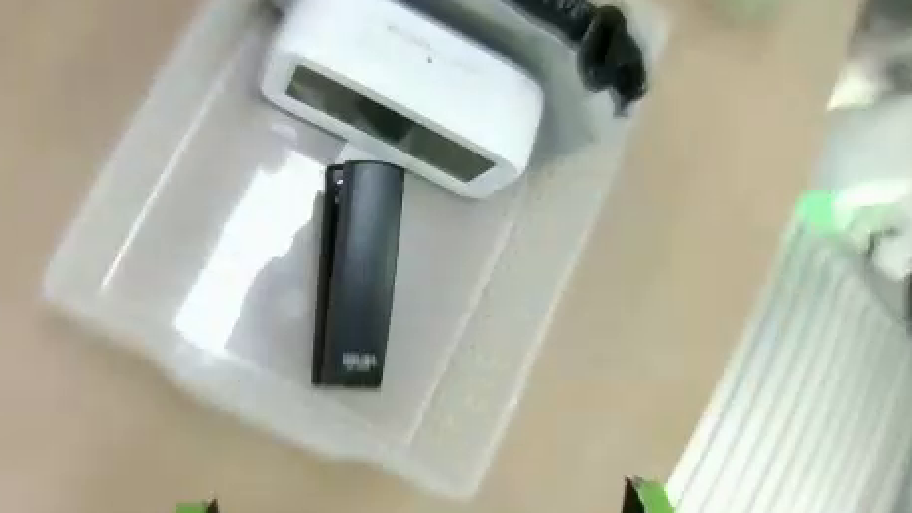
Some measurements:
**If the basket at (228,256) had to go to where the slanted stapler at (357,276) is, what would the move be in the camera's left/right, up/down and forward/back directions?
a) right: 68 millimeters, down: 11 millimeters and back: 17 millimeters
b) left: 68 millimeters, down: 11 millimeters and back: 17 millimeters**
a)

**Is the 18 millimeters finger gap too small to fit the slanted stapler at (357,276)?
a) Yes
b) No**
a)

